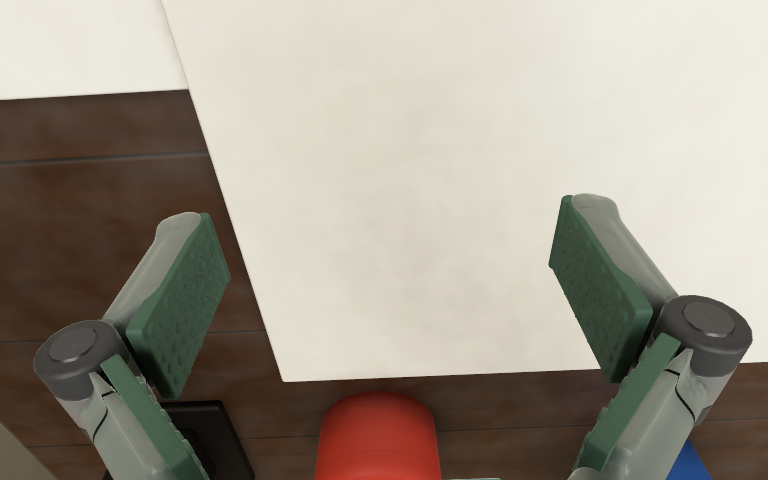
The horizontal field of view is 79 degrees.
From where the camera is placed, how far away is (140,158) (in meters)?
0.250

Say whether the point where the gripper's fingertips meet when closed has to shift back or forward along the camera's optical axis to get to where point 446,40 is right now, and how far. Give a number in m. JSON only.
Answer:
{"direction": "forward", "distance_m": 0.068}

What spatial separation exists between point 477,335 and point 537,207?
11.1 cm

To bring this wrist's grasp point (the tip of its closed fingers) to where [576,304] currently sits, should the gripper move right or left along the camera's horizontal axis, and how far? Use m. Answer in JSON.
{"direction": "right", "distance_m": 0.050}

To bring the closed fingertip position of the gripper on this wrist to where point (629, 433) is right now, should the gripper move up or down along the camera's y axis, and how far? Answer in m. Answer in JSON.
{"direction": "down", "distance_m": 0.031}

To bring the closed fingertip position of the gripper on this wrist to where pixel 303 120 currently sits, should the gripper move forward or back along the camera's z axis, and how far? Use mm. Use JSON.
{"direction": "forward", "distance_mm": 91}

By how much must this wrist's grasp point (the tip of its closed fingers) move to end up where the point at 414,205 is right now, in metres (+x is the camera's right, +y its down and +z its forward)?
(0.016, -0.018, 0.123)

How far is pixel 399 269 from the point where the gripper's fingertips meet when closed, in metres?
0.154

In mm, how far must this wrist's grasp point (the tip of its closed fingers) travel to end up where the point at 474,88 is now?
115

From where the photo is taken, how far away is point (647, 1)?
0.643 feet

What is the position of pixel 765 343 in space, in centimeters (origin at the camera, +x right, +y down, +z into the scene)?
(27.6, 7.5, 33.9)

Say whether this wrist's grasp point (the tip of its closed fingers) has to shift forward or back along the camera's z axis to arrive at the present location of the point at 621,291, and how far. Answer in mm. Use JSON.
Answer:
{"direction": "back", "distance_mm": 39}

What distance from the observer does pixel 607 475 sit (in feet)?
0.240

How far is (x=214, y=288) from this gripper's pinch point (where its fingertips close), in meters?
0.050

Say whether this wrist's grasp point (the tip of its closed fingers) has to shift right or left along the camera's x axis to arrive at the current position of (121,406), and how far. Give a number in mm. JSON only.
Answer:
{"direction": "left", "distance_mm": 46}

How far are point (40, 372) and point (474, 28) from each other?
0.193 metres

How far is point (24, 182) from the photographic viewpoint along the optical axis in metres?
0.259

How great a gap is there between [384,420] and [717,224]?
256 millimetres

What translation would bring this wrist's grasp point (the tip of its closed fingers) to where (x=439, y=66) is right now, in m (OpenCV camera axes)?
(0.024, -0.078, 0.075)

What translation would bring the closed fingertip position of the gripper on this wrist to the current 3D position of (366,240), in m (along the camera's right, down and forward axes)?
(-0.011, 0.001, 0.138)
